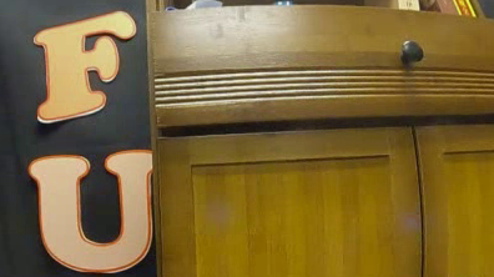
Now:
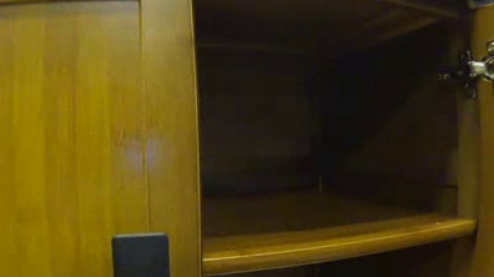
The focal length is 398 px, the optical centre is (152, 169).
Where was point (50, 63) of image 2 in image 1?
[344, 198]
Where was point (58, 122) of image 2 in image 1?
[350, 234]
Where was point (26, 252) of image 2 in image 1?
out of view
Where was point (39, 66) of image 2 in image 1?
[338, 200]
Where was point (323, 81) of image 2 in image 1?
hidden
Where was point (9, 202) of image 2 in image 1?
out of view
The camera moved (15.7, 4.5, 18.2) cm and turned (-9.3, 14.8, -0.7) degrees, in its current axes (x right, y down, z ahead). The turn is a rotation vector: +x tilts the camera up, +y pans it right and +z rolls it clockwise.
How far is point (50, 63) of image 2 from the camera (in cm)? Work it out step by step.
Match in image 1: (344, 198)
Lens distortion: too large to triangulate
Depth ≈ 23.0 cm
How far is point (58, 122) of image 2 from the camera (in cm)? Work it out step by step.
Match in image 1: (350, 234)
Lens distortion: too large to triangulate
Depth ≈ 23.3 cm
